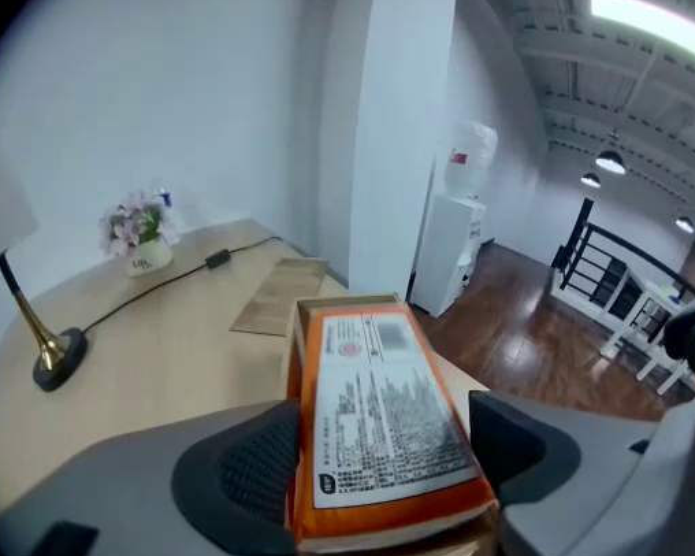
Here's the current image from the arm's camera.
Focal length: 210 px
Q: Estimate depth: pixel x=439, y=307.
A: Around 1368 mm
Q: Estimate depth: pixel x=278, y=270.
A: Around 428 mm
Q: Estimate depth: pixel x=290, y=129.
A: Around 734 mm
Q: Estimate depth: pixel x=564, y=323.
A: Around 1364 mm
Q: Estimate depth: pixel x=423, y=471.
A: Around 57 mm
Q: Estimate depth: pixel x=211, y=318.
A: Around 299 mm
